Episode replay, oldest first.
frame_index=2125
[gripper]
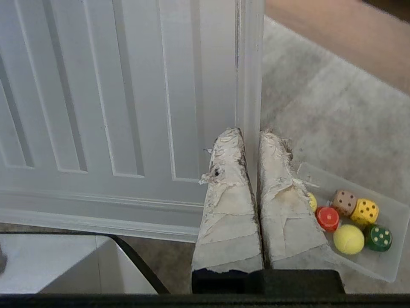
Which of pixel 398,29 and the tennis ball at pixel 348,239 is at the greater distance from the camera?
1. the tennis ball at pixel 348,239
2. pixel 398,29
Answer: 2
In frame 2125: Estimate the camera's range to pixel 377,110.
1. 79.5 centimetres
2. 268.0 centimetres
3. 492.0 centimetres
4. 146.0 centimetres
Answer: 1
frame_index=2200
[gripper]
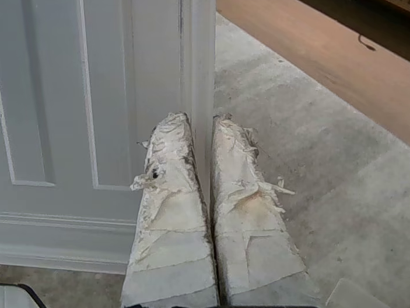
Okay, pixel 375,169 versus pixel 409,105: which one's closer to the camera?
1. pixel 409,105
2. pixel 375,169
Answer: 2
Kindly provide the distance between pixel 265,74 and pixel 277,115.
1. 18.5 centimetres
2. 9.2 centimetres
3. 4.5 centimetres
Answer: 1
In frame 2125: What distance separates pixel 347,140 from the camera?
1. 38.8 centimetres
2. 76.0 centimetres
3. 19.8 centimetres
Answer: 2
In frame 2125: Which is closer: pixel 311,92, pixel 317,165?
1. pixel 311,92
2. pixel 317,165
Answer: 2
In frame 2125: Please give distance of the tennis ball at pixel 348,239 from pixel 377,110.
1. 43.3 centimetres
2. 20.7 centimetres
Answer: 1
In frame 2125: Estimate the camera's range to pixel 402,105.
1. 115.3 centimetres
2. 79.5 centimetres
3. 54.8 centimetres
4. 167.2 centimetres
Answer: 2
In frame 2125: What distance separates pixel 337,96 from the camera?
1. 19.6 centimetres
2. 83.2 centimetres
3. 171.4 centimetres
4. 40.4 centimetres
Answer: 2
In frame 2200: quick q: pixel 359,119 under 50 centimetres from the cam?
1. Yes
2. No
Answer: 2
